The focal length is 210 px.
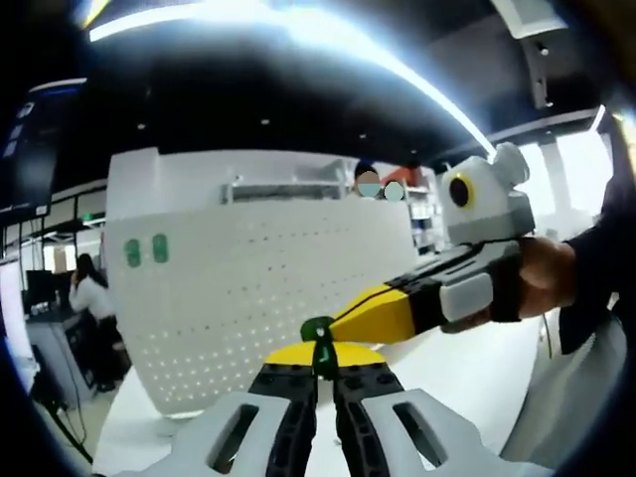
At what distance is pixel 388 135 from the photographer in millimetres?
3187

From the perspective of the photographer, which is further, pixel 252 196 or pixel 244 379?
pixel 252 196

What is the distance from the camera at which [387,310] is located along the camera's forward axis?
0.339 ft

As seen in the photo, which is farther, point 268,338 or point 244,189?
point 244,189

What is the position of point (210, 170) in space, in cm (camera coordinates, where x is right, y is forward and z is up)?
(-150.3, 244.6, 97.2)

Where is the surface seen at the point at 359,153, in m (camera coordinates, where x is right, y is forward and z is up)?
(0.689, 3.595, 1.633)

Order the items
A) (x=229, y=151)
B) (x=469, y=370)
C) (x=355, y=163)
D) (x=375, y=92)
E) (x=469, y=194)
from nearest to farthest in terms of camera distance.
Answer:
(x=469, y=194), (x=469, y=370), (x=375, y=92), (x=229, y=151), (x=355, y=163)

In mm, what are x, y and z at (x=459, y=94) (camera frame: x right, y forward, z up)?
(2178, 2171, 2330)

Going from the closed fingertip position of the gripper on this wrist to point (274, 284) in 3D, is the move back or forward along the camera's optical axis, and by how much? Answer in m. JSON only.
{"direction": "forward", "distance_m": 0.232}

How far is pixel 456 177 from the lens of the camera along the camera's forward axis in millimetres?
130

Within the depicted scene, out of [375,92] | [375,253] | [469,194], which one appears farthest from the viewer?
[375,92]

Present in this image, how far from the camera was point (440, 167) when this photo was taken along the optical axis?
480.2cm

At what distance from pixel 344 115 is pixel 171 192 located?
253.4 cm

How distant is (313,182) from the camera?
103.83 inches

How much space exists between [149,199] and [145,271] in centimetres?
253.1

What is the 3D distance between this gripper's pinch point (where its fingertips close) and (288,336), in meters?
0.272

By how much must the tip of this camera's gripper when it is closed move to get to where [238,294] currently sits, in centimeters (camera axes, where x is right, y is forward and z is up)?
(-13.5, 19.7, -3.5)

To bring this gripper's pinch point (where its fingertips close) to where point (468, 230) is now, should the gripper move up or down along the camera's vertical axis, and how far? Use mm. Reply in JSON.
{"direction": "up", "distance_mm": 60}

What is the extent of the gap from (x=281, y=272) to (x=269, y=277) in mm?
24

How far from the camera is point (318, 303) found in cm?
39.9

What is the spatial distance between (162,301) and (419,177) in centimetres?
525.0

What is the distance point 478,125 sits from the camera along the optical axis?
9.606ft

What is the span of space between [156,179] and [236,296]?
2.672m

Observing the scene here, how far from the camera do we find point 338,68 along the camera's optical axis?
170.6 centimetres

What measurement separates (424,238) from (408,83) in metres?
2.937

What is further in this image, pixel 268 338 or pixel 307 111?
pixel 307 111

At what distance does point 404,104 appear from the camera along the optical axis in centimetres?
244.0
